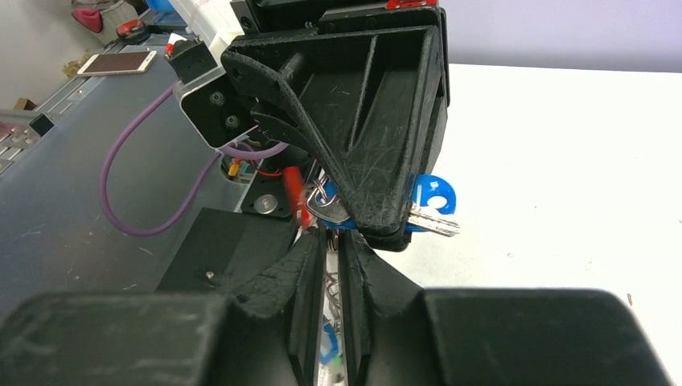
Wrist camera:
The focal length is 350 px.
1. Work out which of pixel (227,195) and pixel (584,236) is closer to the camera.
Looks like pixel (584,236).
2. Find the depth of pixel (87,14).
213.1 cm, roughly.
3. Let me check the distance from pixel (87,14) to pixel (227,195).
That's roughly 243.9 cm.
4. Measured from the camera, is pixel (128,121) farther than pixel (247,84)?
Yes
